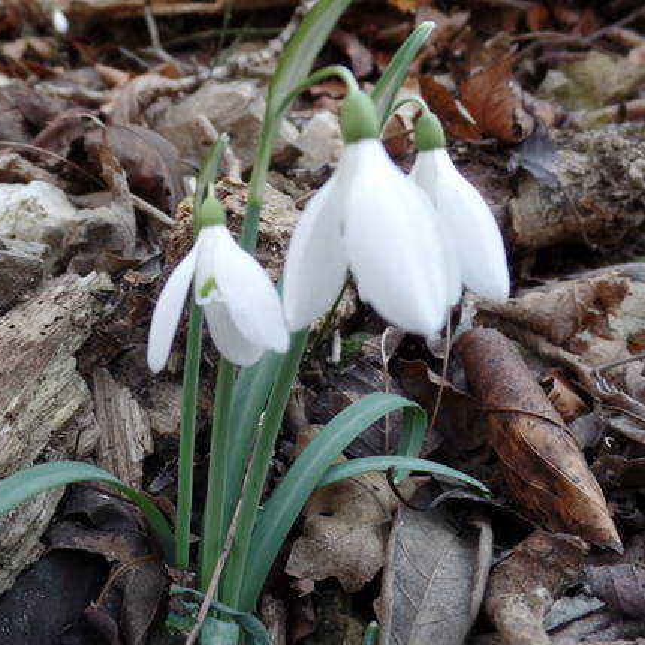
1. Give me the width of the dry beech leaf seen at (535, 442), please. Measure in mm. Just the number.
15
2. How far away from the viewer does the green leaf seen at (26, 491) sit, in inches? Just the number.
6.1
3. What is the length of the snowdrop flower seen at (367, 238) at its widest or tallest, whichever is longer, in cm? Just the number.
3.0
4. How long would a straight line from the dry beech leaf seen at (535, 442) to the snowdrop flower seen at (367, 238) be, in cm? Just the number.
9.3
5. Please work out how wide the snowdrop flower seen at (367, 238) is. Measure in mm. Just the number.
20
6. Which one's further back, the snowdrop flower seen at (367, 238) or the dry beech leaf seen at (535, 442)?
dry beech leaf
